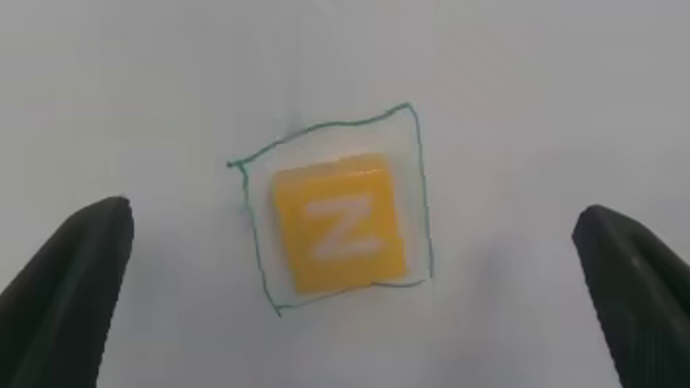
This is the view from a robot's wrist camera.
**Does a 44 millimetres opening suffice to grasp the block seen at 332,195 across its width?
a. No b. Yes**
b

